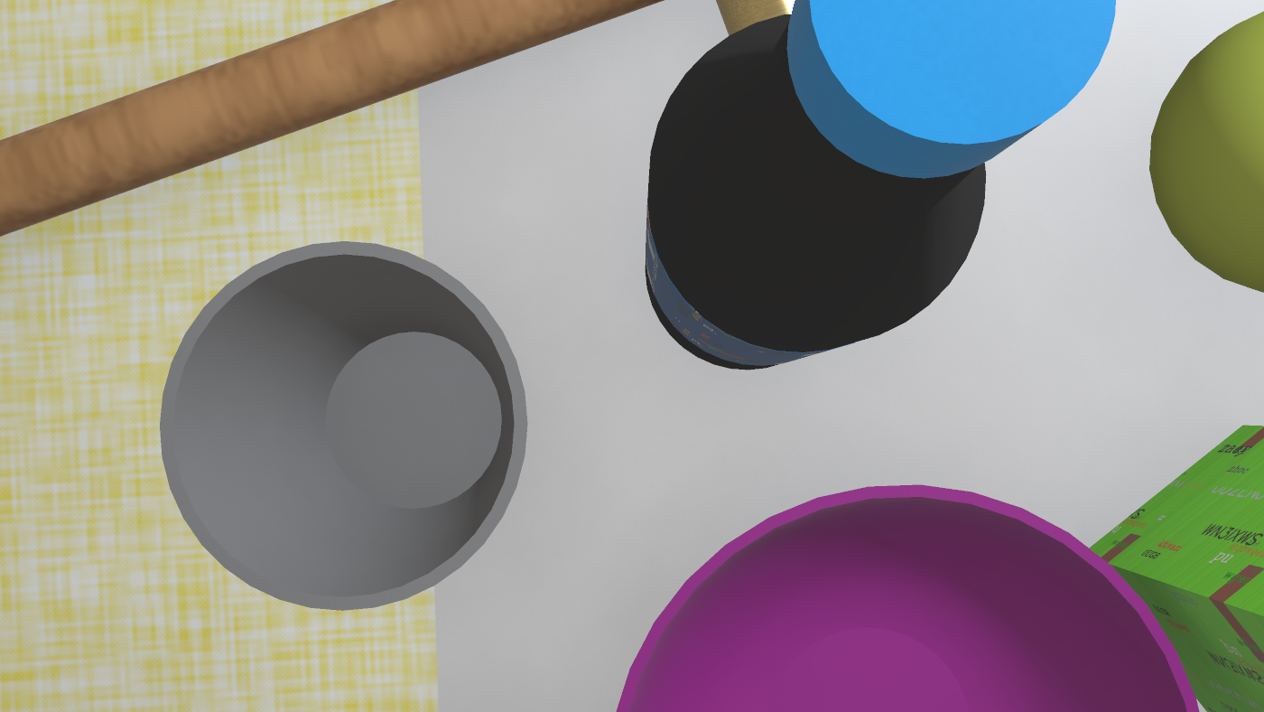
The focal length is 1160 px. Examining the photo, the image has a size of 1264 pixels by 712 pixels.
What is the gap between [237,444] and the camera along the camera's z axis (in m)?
0.286

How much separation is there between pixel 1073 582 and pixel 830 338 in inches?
5.61

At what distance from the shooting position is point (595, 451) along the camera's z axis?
0.342 m

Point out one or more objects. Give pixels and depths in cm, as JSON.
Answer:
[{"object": "bottle", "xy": [844, 163], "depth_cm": 13.5}]

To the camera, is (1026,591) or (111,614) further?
(111,614)

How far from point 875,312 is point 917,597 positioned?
164 mm

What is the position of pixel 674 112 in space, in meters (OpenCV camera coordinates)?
(0.007, -0.042, 0.200)

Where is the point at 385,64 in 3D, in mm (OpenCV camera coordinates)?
(-69, -81, 324)

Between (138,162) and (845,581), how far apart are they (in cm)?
23.2

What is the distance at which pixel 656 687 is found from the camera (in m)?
0.307

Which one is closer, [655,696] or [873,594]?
[655,696]

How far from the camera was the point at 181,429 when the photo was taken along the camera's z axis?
262 mm

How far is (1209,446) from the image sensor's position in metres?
0.341

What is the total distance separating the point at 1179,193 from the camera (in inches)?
11.95

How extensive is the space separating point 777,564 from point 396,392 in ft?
0.394

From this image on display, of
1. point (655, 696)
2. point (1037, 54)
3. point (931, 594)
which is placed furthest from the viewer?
point (931, 594)

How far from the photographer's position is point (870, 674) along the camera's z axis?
0.335m

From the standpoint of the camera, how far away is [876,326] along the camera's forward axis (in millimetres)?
201
